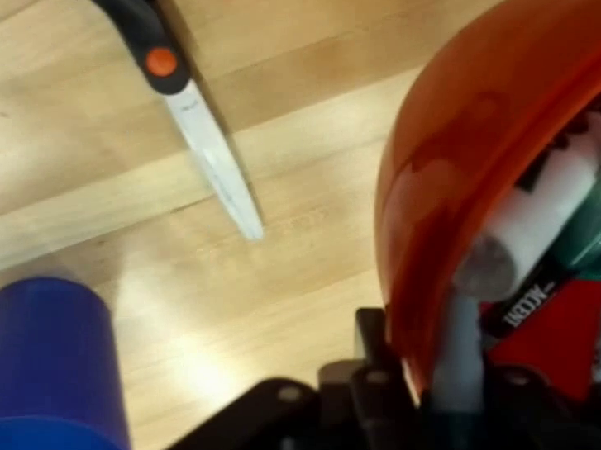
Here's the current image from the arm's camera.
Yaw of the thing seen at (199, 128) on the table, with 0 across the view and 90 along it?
71 deg
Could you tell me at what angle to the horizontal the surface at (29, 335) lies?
82 deg
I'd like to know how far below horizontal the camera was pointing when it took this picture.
54 deg
